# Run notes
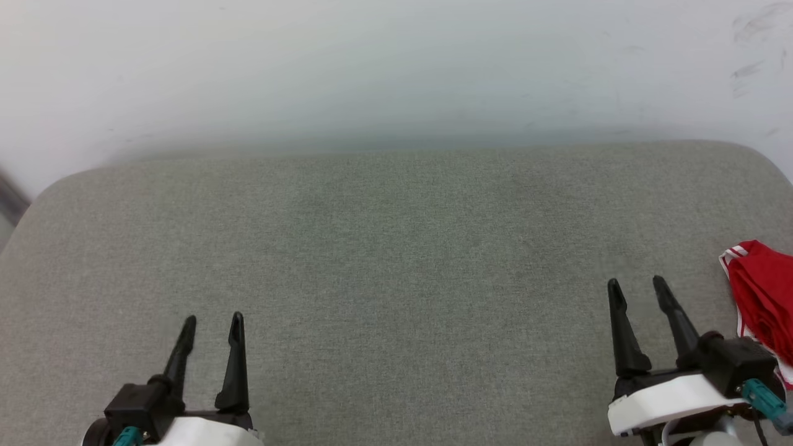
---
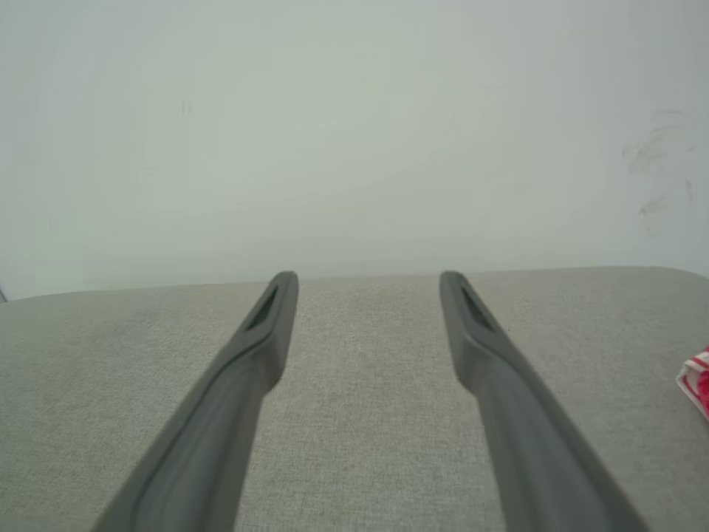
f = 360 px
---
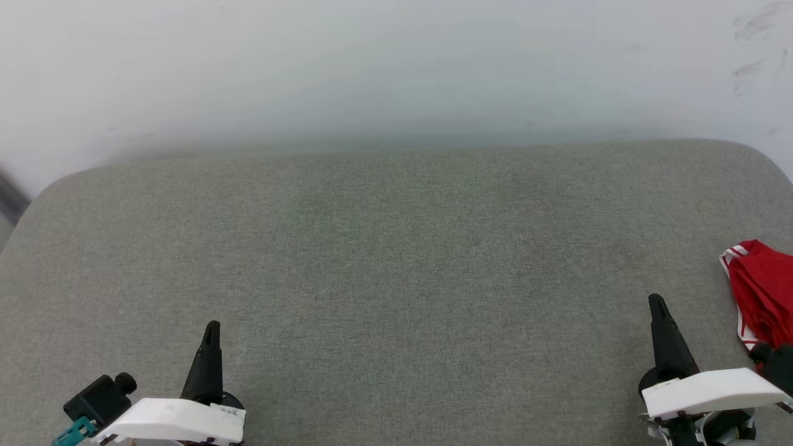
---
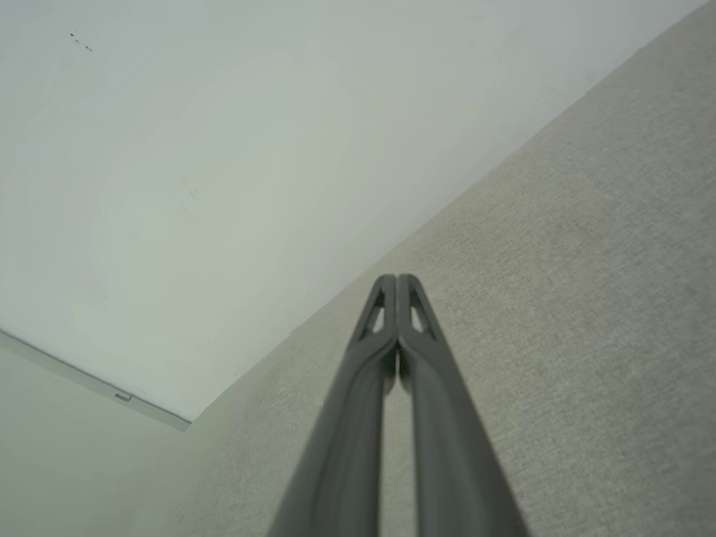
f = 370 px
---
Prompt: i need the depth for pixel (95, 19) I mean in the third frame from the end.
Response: 57 cm, roughly.

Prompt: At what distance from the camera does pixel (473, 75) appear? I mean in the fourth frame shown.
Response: About 53 cm.

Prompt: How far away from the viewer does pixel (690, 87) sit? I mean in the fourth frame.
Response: Estimated at 24 cm.

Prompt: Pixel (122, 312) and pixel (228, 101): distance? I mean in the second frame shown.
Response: approx 36 cm

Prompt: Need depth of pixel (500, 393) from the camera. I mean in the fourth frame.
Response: Looks like 21 cm.

